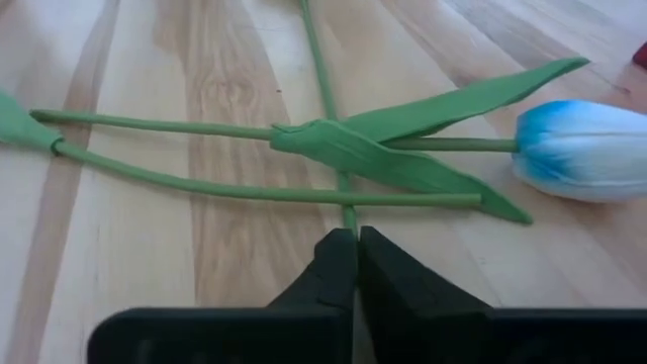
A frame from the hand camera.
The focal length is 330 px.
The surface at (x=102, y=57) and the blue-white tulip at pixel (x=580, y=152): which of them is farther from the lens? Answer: The surface at (x=102, y=57)
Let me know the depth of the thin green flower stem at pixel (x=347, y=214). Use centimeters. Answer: About 12.0 centimeters
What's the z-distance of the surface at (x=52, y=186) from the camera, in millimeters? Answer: About 120 millimeters
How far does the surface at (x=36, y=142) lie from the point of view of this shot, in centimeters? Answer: About 12.8 centimeters
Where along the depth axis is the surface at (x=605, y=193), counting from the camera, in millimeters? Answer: About 115 millimeters
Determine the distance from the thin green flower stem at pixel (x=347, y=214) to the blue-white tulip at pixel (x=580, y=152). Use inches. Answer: About 3.3 inches
